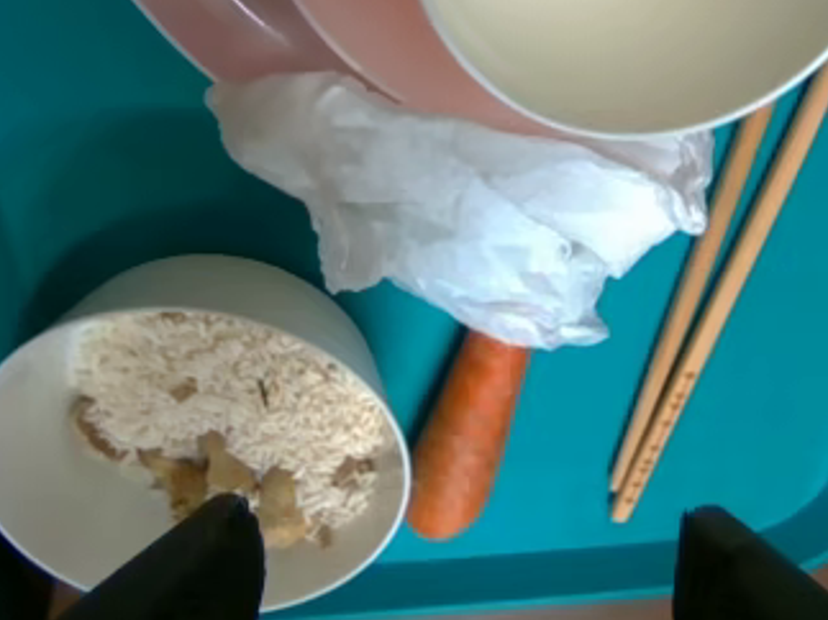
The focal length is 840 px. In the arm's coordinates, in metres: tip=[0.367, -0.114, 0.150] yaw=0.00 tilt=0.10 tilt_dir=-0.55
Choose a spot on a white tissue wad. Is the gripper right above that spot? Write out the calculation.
White tissue wad: pixel (472, 213)
Spot straight below the gripper: (432, 194)
Gap right in the picture ~ 0.009 m
Gap up in the picture ~ -0.006 m
Picture right, in the arm's axes = (cos(yaw), sin(yaw)) = (cos(0.00), sin(0.00)) = (1.000, 0.000)
Picture up, in the arm's axes = (-sin(yaw), cos(yaw)) = (0.000, 1.000)
Move = gap right * picture right + gap up * picture up = 0.009 * (1.000, 0.000) + (-0.006) * (0.000, 1.000) = (0.009, -0.006) m
Goal = tip + move = (0.367, -0.114) + (0.009, -0.006) = (0.376, -0.120) m
Length of the move = sqrt(0.009**2 + (-0.006)**2) = 0.011 m
Lined up (within 0.02 m)? 0.011 < 0.02, so yes
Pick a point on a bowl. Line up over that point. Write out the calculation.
Bowl: pixel (73, 511)
Spot straight below the gripper: (432, 194)
Gap right in the picture ~ -0.111 m
Gap up in the picture ~ -0.122 m
Picture right, in the arm's axes = (cos(yaw), sin(yaw)) = (cos(0.00), sin(0.00)) = (1.000, 0.000)
Picture up, in the arm's axes = (-sin(yaw), cos(yaw)) = (0.000, 1.000)
Move = gap right * picture right + gap up * picture up = -0.111 * (1.000, 0.000) + (-0.122) * (0.000, 1.000) = (-0.111, -0.122) m
Goal = tip + move = (0.367, -0.114) + (-0.111, -0.122) = (0.256, -0.236) m
Length of the move = sqrt((-0.111)**2 + (-0.122)**2) = 0.165 m
Already lined up (within 0.02 m)? 0.165 >= 0.02, so no
